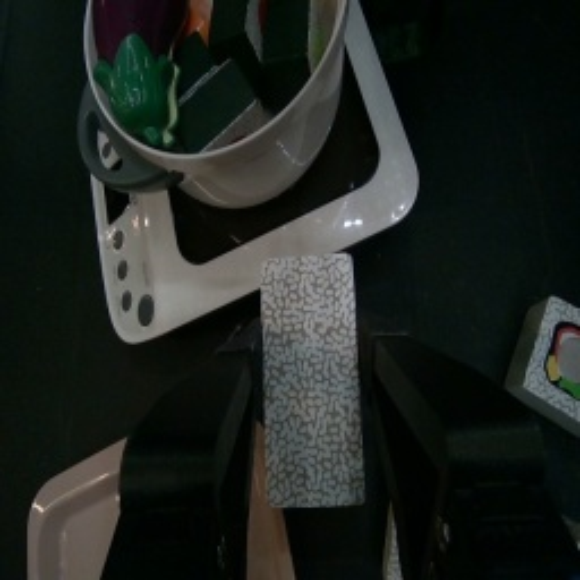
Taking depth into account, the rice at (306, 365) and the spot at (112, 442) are 15.3 centimetres apart.
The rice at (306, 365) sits 12.7 centimetres from the camera.
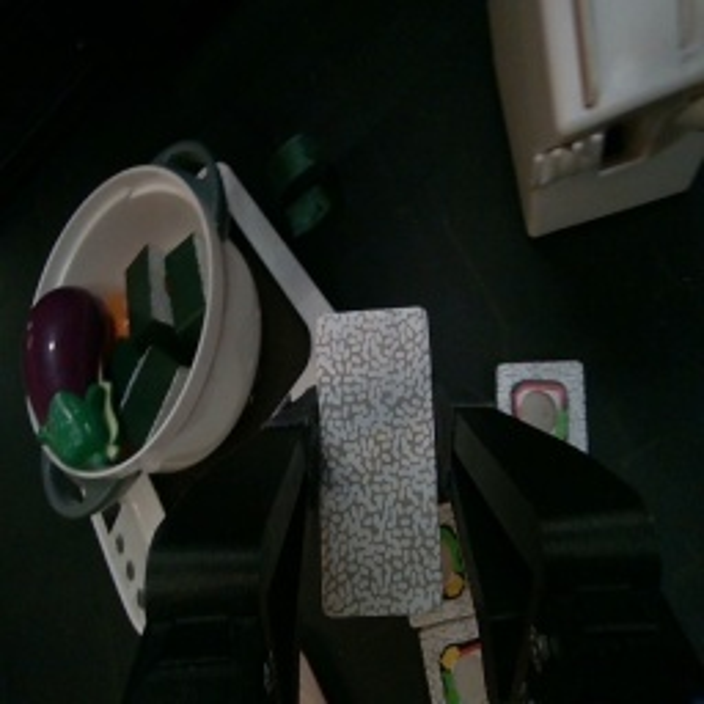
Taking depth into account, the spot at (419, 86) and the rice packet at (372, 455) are 23.0 centimetres apart.
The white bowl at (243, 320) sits 22.6 centimetres from the camera.
